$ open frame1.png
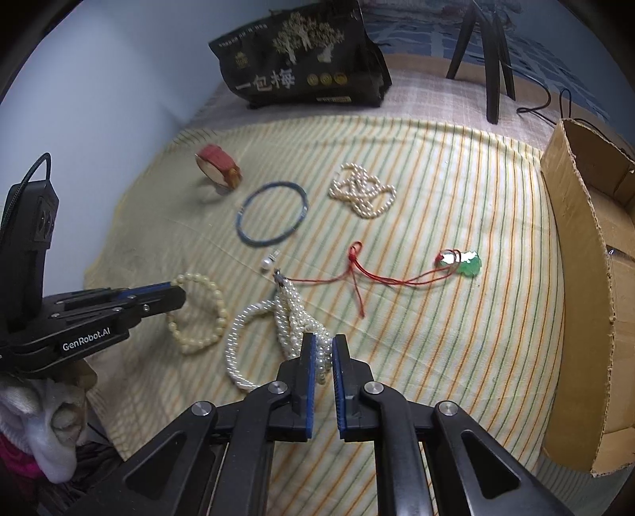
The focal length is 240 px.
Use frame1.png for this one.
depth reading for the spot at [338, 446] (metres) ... 0.128
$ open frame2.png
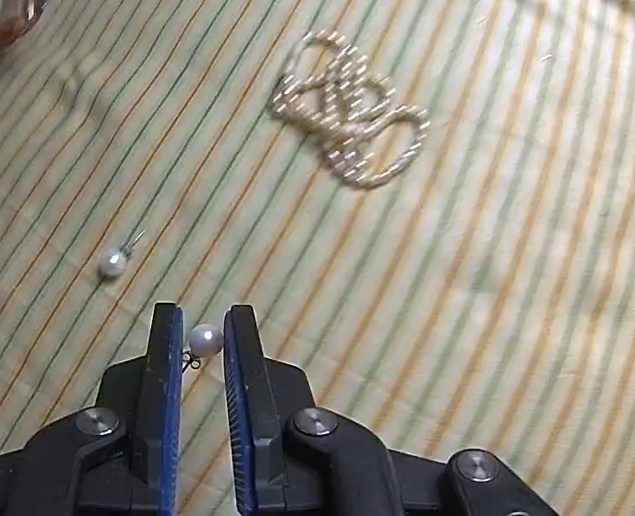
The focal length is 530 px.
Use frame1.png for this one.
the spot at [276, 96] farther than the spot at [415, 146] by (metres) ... 0.084
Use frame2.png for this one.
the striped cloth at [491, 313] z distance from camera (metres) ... 0.164
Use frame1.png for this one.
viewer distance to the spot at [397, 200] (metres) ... 0.180
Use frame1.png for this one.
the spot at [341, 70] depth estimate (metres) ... 0.205
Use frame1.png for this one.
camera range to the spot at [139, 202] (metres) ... 0.307
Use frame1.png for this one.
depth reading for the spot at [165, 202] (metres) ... 0.276
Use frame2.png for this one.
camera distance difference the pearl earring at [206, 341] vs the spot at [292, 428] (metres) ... 0.077
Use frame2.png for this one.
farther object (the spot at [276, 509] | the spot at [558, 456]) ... spot at [558, 456]
